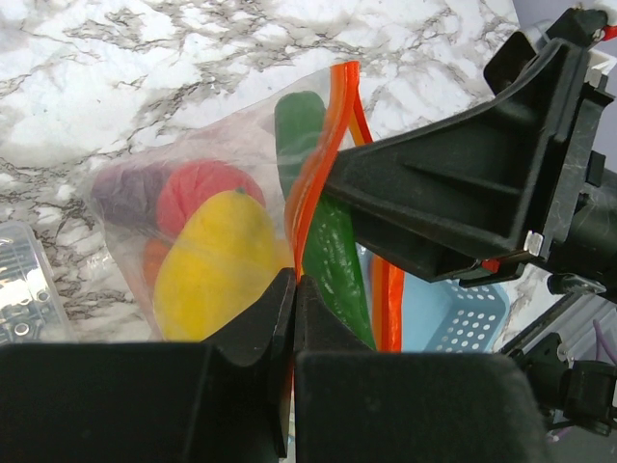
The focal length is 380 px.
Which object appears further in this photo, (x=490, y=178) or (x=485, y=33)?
(x=485, y=33)

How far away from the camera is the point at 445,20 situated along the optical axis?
1.890 ft

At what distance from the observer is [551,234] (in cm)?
14.4

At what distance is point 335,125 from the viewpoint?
0.504ft

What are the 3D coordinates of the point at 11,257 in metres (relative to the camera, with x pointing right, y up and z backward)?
(-0.243, -0.017, -0.303)

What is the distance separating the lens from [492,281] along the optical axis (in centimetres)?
17.4

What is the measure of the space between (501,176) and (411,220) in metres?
0.045

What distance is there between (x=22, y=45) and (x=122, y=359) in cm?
41.3

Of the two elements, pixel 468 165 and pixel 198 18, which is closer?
pixel 468 165

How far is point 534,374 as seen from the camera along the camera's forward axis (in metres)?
0.563

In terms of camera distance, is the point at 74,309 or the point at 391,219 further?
the point at 74,309

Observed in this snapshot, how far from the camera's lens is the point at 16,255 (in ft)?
1.001

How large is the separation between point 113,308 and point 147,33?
27.1 centimetres

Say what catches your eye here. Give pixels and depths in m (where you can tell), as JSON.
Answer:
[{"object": "orange zipper", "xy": [333, 125], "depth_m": 0.155}, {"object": "yellow fruit", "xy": [217, 265]}]

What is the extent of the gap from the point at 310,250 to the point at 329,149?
45mm

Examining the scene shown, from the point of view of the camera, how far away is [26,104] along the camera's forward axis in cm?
32.3

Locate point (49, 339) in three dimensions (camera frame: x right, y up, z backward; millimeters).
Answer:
(-219, -86, -312)

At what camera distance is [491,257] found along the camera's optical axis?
0.465 ft
